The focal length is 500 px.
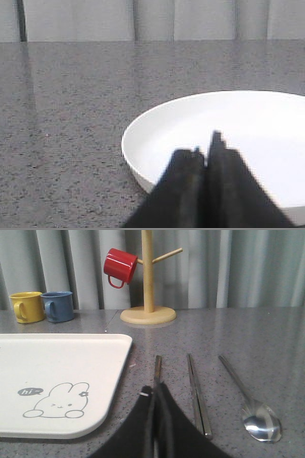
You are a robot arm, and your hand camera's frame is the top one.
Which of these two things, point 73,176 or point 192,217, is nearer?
point 192,217

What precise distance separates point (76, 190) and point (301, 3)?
47.3 centimetres

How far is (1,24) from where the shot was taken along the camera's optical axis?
720mm

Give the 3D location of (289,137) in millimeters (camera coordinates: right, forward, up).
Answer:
(109, 393, -19)

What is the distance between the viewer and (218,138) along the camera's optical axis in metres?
0.131

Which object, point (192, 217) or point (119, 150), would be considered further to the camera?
point (119, 150)

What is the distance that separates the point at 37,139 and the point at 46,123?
0.031 meters

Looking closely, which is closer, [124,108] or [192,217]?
[192,217]

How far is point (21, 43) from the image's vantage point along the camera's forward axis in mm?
732

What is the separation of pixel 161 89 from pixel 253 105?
0.394 ft

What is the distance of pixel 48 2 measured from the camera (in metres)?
0.701

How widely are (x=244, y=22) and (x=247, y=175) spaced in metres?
0.630

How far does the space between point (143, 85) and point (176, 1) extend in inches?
7.99

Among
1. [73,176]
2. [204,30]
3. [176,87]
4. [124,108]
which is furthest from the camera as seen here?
[204,30]

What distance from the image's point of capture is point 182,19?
699 millimetres

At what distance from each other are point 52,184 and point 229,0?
0.431 metres

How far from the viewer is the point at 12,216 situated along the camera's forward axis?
0.317 meters

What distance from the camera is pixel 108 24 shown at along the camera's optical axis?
70.9cm

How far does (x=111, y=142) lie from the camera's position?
40.6cm

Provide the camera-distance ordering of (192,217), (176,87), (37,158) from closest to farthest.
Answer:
1. (192,217)
2. (37,158)
3. (176,87)

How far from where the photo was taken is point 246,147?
381mm

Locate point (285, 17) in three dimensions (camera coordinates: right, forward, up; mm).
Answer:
(188, 687, 137)

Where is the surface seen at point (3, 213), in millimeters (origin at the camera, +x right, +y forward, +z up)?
(-88, 320, -59)
